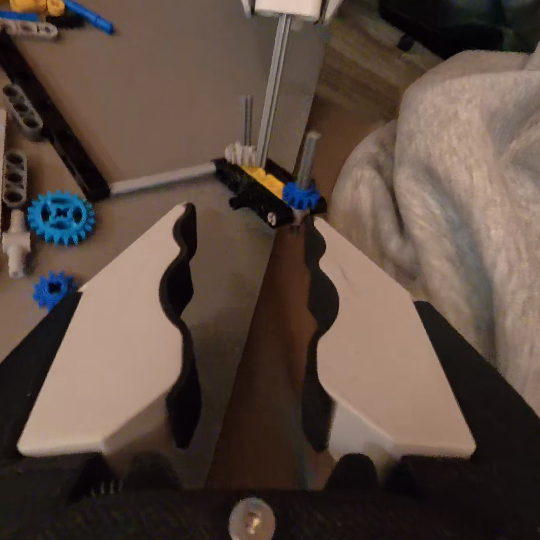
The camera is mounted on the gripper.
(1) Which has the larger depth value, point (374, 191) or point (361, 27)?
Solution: point (361, 27)
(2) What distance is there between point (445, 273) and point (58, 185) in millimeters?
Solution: 159mm
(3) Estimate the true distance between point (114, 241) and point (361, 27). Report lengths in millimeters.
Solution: 446mm
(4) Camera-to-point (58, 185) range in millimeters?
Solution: 151mm
